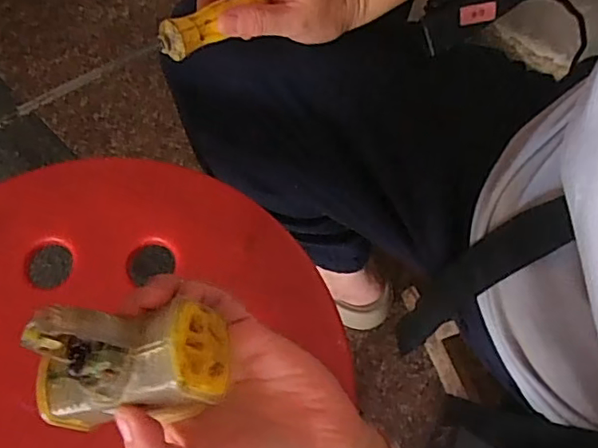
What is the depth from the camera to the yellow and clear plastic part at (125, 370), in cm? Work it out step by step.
Edge pixels: (22, 346), (228, 331)
True size across the view ≈ 8.6 cm
Apparent size = √((228 − 22)² + (346 − 331)²) = 207 px
Focal length ≈ 560 px
Distance = focal length × true size ÷ apparent size = 560 × 8.6 ÷ 207 = 23.3 cm
